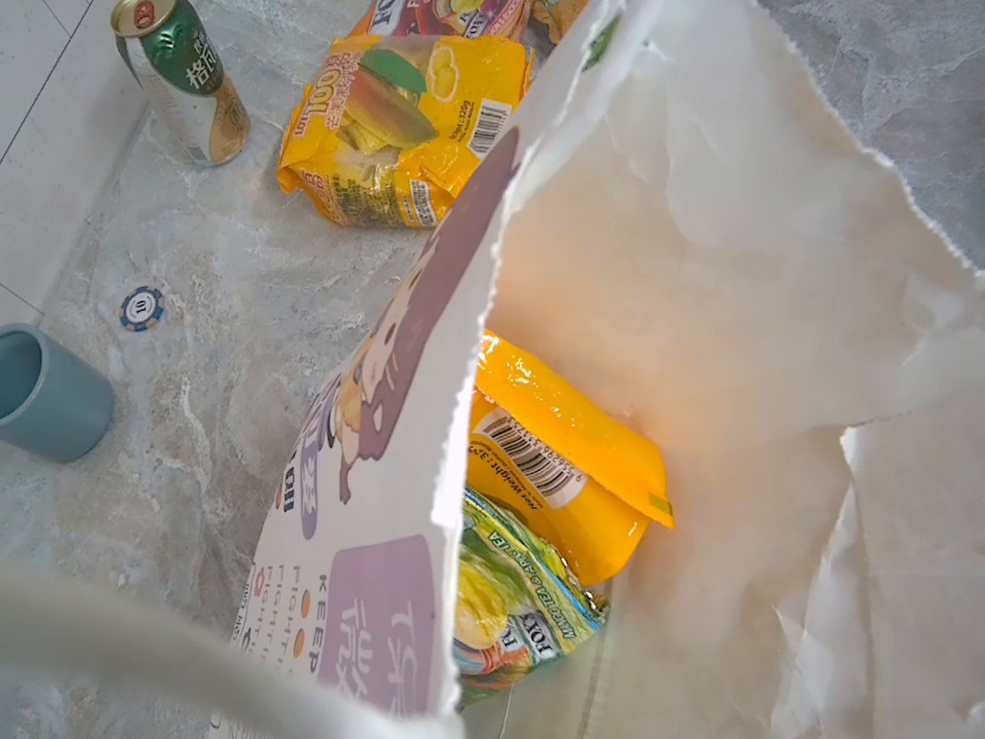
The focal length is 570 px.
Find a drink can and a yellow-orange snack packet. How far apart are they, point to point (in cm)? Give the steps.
Drink can: at (165, 49), depth ≈ 43.5 cm
Yellow-orange snack packet: at (555, 459), depth ≈ 25.2 cm
Gap across the image ≈ 38.3 cm
Depth gap = 43.5 - 25.2 = 18.3 cm
Total distance = √(gap across the image² + depth gap²) = √(38.3² + 18.3²) = 42.4 cm
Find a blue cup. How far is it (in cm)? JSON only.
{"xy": [13, 375], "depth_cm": 43.3}
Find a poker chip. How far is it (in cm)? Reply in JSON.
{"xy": [142, 307], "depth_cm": 49.1}
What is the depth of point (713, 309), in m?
0.212
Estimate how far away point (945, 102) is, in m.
0.405
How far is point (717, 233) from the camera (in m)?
0.181
